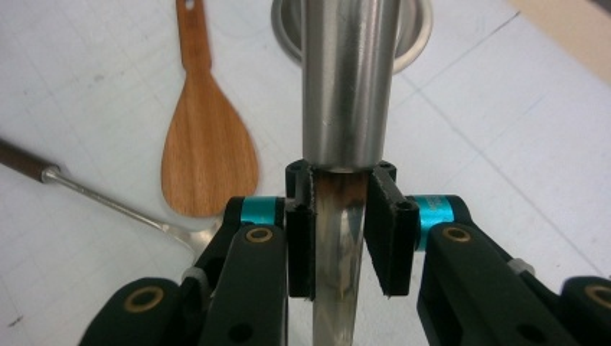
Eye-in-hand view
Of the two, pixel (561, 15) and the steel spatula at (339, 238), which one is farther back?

pixel (561, 15)

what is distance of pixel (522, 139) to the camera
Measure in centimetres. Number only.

24.3

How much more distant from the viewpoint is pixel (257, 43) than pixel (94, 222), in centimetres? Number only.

4.2

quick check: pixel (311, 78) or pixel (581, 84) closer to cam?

pixel (311, 78)

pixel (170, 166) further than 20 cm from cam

Yes.

